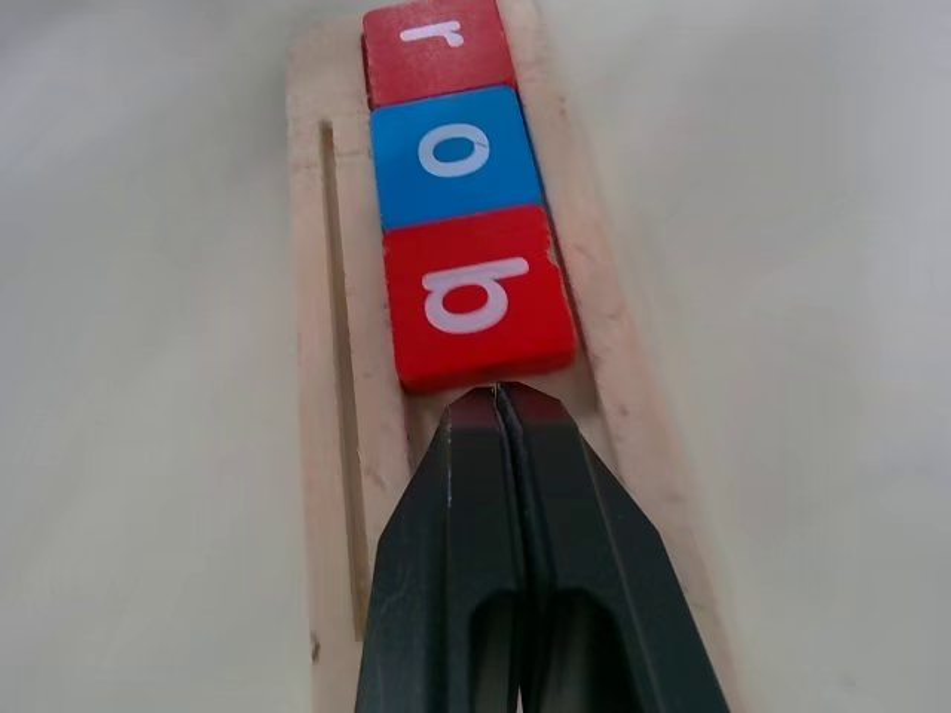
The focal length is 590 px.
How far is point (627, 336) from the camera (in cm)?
10.0
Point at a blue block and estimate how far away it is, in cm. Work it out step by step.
Position in the image: (453, 156)
Opposite edges: (377, 169), (527, 142)
Apparent size = √((527 − 377)² + (169 − 142)²) = 152 px
Actual size ≈ 2.9 cm
Distance from the camera = focal length × actual size / apparent size = 590 × 2.9 / 152 = 11.3 cm
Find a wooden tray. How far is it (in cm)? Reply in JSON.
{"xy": [364, 430], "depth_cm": 10.0}
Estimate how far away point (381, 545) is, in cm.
6.3
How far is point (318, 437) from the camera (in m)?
0.102
